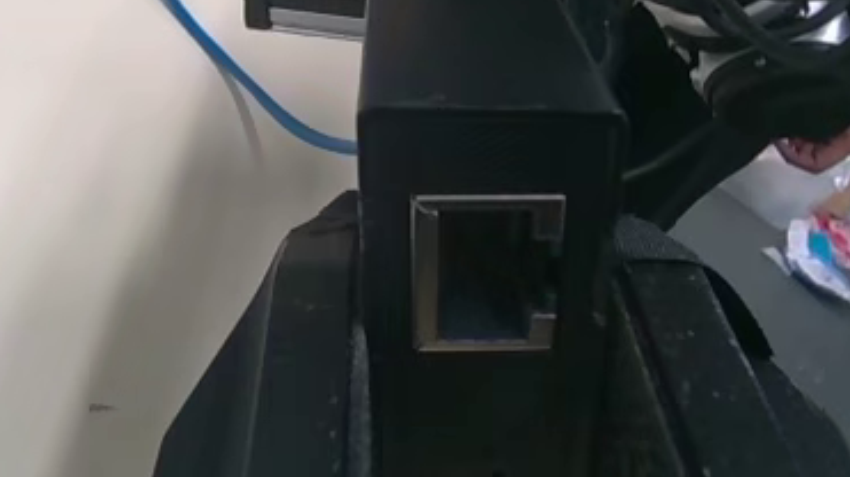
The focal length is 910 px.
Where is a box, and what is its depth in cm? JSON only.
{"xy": [479, 285], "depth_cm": 7.3}
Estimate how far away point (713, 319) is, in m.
0.07
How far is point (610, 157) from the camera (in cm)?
7.1
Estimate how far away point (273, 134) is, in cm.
37.5
